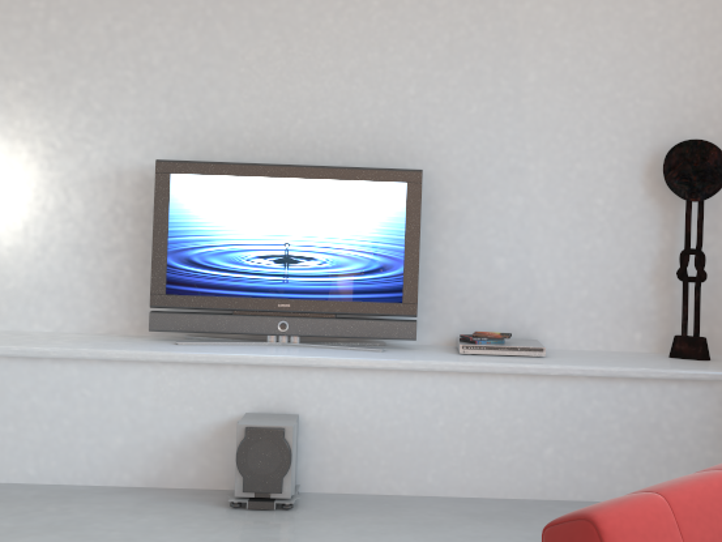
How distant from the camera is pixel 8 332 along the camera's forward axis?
6143 millimetres

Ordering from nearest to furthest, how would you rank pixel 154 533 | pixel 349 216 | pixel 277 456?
pixel 154 533 → pixel 277 456 → pixel 349 216

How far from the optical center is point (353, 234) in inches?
233

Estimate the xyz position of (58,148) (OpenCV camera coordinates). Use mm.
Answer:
(-1593, -651, 6175)

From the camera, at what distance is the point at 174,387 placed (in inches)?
221

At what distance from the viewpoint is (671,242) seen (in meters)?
6.10

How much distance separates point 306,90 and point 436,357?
5.21ft

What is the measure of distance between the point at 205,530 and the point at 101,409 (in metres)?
1.00

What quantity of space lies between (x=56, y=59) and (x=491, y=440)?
3002mm

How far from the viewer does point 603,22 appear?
19.8 feet

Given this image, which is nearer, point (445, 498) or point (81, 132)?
point (445, 498)

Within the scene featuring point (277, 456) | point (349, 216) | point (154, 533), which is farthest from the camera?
point (349, 216)

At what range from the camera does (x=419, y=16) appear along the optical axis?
6.07m

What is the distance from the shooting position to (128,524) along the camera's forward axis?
5.02 metres

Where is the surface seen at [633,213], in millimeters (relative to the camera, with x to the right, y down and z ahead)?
(1454, -305, 6095)

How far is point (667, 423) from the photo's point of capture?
5.55 meters

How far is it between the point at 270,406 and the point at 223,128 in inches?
60.0

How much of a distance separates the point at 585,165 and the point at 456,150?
694mm

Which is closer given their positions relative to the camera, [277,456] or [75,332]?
[277,456]

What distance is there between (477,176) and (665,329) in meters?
1.29

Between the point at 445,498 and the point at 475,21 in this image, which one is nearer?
the point at 445,498

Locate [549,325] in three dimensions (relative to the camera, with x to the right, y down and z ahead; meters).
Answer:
(1.00, 0.29, 6.14)

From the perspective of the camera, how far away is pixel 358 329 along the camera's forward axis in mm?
5931
